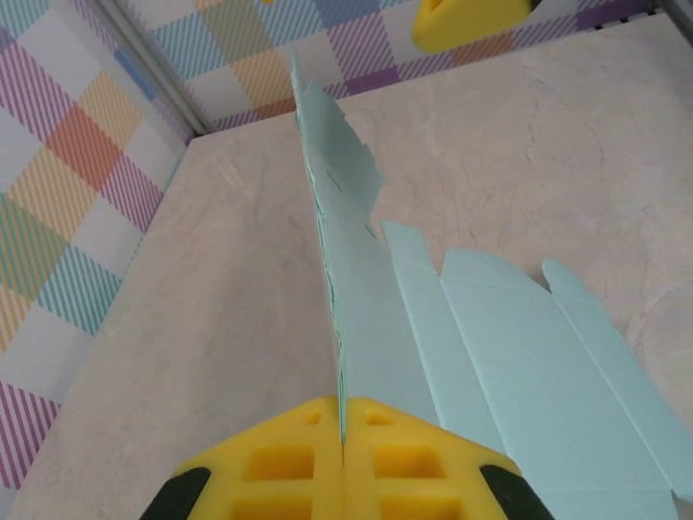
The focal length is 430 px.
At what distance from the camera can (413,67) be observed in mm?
681

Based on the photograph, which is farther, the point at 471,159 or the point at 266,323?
the point at 471,159

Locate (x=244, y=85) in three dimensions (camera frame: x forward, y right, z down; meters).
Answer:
(0.734, -0.167, -0.306)

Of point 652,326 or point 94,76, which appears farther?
point 94,76

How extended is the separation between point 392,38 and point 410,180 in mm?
293

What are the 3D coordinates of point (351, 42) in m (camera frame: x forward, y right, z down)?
(0.660, 0.017, -0.341)

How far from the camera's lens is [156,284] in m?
0.54

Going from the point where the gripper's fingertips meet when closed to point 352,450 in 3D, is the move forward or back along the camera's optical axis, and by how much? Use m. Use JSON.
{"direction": "back", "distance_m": 0.025}

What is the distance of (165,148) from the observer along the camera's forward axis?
2.362 feet

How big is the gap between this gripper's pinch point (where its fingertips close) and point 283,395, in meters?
0.31

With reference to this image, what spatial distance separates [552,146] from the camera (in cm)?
44.4

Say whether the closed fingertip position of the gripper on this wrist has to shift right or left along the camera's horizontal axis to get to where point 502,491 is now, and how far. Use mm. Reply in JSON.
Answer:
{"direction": "right", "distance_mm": 21}

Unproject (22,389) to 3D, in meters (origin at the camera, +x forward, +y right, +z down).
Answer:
(0.451, -0.341, 0.137)

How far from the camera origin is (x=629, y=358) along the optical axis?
299 mm

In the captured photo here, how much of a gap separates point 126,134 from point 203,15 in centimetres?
21.8

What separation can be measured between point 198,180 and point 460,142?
39.6 cm

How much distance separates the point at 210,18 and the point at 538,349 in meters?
0.66

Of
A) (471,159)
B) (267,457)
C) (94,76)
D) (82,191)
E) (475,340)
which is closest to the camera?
(267,457)

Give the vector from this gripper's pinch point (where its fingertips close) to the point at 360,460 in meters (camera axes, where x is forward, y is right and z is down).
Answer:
(-0.028, 0.002, -0.005)

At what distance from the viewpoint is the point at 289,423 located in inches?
3.06

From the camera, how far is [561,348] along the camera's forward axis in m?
0.30

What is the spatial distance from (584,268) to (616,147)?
149 millimetres

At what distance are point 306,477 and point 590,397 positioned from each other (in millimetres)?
279

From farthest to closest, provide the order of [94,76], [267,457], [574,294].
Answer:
[94,76]
[574,294]
[267,457]

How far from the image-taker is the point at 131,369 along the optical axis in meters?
0.47

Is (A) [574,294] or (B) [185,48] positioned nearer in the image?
(A) [574,294]

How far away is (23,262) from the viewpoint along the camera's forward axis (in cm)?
47.4
